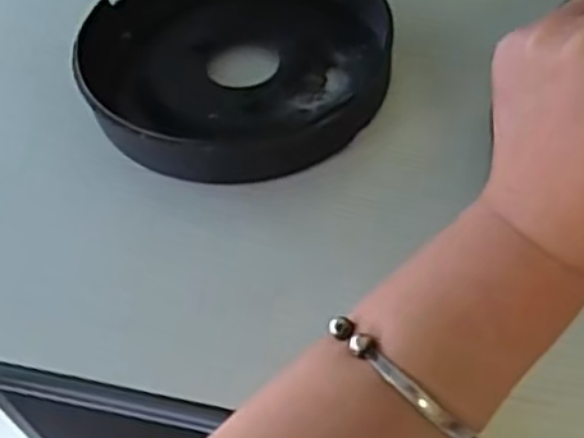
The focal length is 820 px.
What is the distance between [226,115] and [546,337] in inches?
8.02

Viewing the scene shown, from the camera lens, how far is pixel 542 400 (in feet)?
1.003

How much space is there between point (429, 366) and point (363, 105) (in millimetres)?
186

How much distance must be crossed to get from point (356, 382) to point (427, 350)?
25 mm

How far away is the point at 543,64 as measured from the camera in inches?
9.68

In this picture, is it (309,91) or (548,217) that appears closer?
(548,217)

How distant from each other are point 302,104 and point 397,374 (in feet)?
0.610

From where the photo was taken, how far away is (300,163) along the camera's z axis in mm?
384

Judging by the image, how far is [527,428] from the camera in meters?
0.300

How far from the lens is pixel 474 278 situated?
257 millimetres

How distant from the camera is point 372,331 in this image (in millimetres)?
267

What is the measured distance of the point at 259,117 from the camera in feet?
1.318

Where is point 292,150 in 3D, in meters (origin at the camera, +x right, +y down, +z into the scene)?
(0.001, -0.031, 0.377)

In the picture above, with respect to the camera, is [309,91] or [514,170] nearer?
[514,170]

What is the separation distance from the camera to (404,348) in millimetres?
258

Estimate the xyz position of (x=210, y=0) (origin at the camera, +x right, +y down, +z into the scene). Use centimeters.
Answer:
(-4.6, -12.5, 47.9)

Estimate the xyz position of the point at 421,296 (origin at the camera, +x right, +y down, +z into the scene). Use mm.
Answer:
(42, 25, 262)

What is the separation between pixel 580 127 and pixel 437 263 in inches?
2.52

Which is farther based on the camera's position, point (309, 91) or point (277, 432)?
point (309, 91)

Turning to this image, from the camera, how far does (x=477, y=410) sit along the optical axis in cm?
25.8
